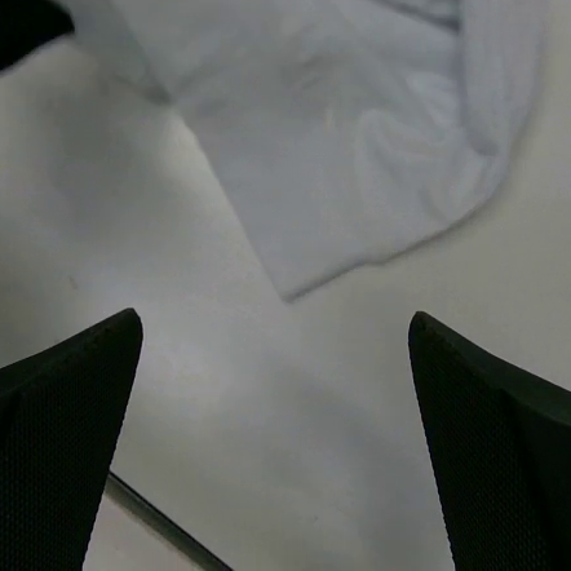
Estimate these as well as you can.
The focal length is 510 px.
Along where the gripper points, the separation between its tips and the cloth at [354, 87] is 21.7 cm.
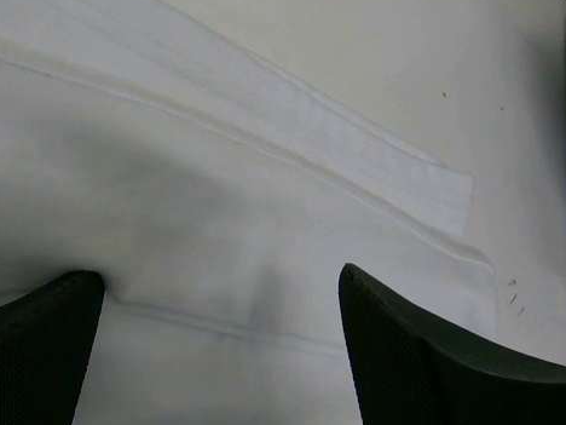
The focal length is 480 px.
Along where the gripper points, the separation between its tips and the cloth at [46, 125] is 4.1 cm.
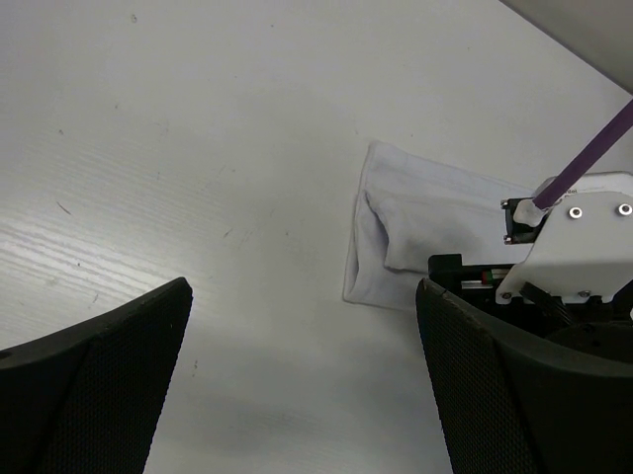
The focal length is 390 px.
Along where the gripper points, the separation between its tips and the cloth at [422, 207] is 18.6 cm.
